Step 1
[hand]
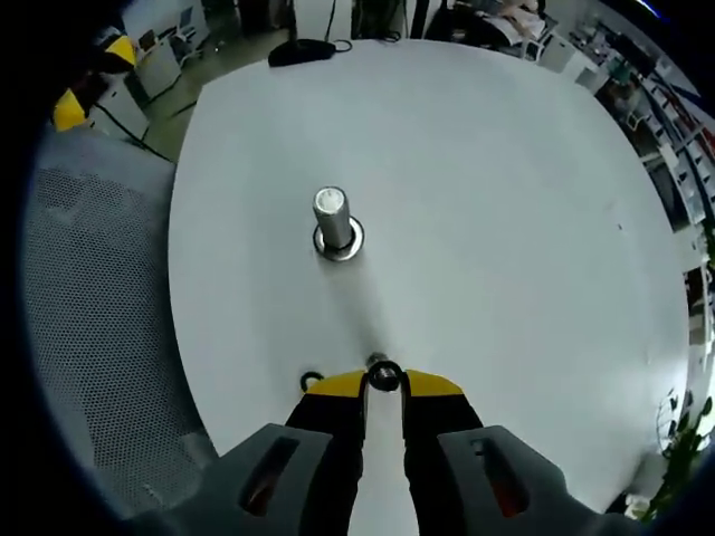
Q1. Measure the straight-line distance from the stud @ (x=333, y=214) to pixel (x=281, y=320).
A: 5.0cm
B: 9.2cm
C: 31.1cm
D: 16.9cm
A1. B: 9.2cm

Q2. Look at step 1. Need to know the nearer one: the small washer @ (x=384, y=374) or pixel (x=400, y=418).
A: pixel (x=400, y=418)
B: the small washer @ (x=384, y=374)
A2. B: the small washer @ (x=384, y=374)

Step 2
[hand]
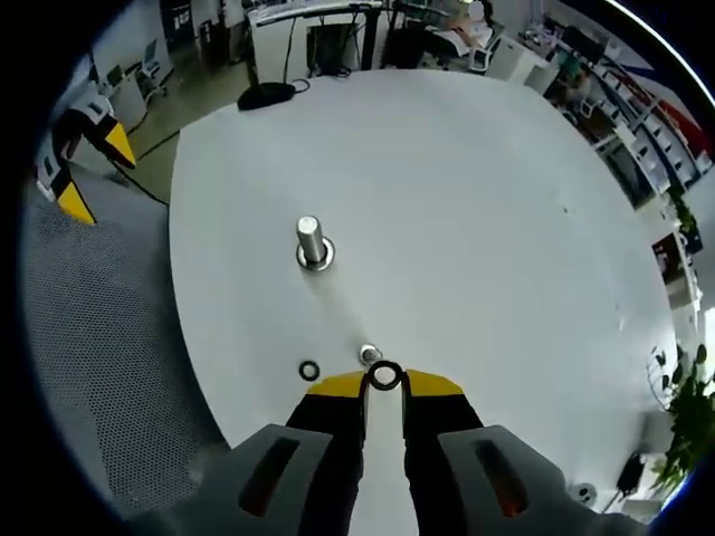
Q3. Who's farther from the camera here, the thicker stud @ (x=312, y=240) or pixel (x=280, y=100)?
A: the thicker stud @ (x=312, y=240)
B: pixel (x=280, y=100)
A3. B: pixel (x=280, y=100)

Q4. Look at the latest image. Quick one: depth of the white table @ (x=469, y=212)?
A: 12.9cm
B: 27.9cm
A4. B: 27.9cm

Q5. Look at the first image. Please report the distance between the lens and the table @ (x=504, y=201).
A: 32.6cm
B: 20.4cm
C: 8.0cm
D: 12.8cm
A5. B: 20.4cm

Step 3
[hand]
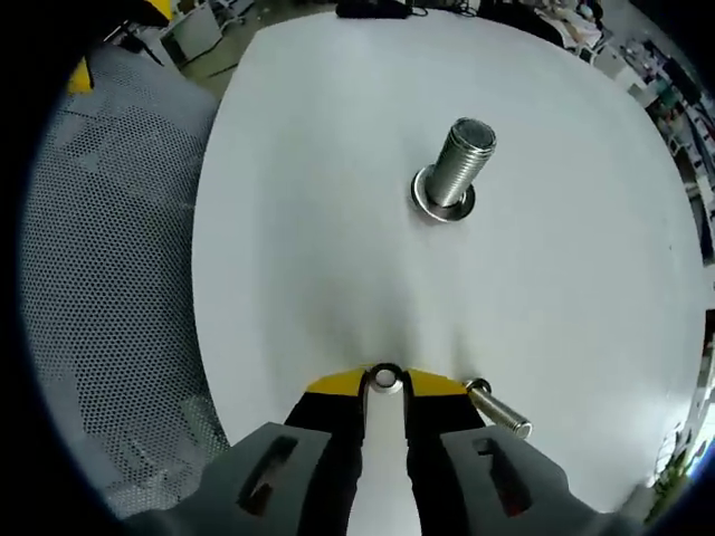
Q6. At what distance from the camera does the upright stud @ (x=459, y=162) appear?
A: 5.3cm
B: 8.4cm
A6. B: 8.4cm

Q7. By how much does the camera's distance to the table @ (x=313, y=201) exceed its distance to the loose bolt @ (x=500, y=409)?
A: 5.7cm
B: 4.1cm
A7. A: 5.7cm

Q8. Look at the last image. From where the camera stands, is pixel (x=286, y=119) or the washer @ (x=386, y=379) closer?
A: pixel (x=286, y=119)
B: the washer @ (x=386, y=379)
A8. B: the washer @ (x=386, y=379)

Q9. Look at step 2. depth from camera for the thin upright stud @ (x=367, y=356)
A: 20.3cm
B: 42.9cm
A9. A: 20.3cm

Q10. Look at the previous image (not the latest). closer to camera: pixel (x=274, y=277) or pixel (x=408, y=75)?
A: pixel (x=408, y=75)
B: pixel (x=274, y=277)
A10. B: pixel (x=274, y=277)

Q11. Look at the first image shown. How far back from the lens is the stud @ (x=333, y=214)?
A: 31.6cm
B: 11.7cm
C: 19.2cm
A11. B: 11.7cm

